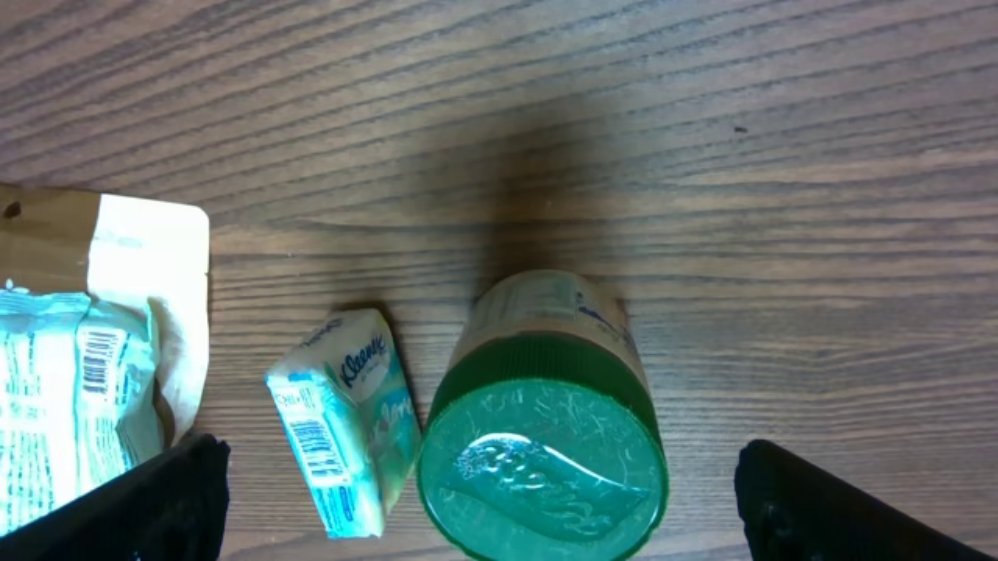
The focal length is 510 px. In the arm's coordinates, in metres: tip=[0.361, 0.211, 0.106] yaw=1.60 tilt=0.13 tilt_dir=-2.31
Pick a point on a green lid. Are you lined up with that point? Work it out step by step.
Green lid: pixel (543, 444)
Going straight down, the gripper lands at: (505, 380)
Gap right in the picture ≈ 0.010 m
Gap up in the picture ≈ -0.016 m
Picture right, in the arm's axes = (cos(yaw), sin(yaw)) = (cos(1.60), sin(1.60)) = (-0.029, 1.000)
Picture up, in the arm's axes = (-sin(yaw), cos(yaw)) = (-1.000, -0.029)
Move = gap right × picture right + gap up × picture up = 0.010 × (-0.029, 1.000) + (-0.016) × (-1.000, -0.029) = (0.016, 0.010) m
Goal = tip + move = (0.361, 0.211) + (0.016, 0.010) = (0.377, 0.221) m
Distance to move = √(0.016² + 0.010²) = 0.019 m
Lined up (within 0.02 m)? 0.019 < 0.02, so yes
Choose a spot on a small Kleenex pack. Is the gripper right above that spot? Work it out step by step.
Small Kleenex pack: pixel (340, 418)
Going straight down, the gripper lands at: (505, 380)
Gap right in the picture ≈ -0.058 m
Gap up in the picture ≈ -0.037 m
Picture right, in the arm's axes = (cos(yaw), sin(yaw)) = (cos(1.60), sin(1.60)) = (-0.029, 1.000)
Picture up, in the arm's axes = (-sin(yaw), cos(yaw)) = (-1.000, -0.029)
Move = gap right × picture right + gap up × picture up = -0.058 × (-0.029, 1.000) + (-0.037) × (-1.000, -0.029) = (0.039, -0.057) m
Goal = tip + move = (0.361, 0.211) + (0.039, -0.057) = (0.400, 0.154) m
Distance to move = √(0.039² + (-0.057)²) = 0.069 m
Lined up (within 0.02 m)? 0.069 ≥ 0.02, so no
